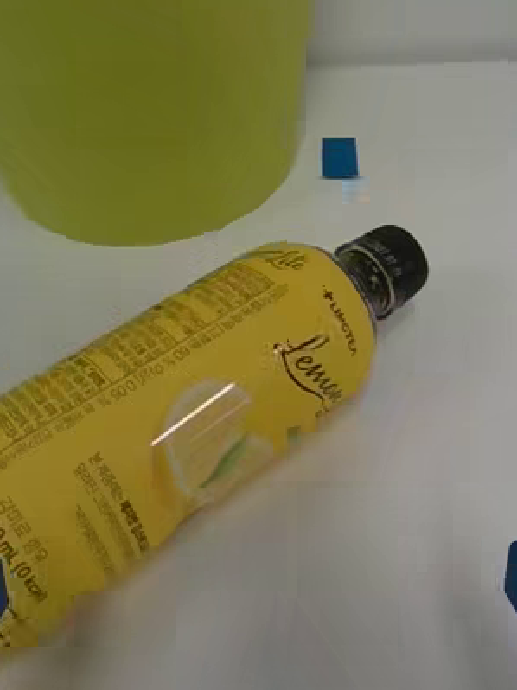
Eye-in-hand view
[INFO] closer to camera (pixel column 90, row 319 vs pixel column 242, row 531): Pixel column 242, row 531.
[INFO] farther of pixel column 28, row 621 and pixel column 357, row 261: Pixel column 357, row 261.
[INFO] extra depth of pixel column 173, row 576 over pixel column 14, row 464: 0.044 meters.
